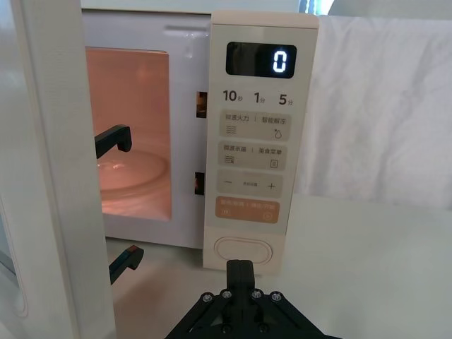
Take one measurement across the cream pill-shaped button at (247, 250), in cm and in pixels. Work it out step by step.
True span: about 5.8 cm
Edge pixels: (214, 246), (272, 253)
Span in pixels = sqrt((272 - 214)^2 + (253 - 246)^2) = 58 px
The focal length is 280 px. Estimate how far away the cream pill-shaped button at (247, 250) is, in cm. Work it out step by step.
Depth = focal length * true span / span in pixels = 280 * 5.8 / 58 = 28.0 cm
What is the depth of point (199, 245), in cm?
28.3
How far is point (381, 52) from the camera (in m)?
0.460
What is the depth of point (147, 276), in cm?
28.9
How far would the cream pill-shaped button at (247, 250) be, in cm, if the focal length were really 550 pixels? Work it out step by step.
Depth = focal length * true span / span in pixels = 550 * 5.8 / 58 = 55.0 cm
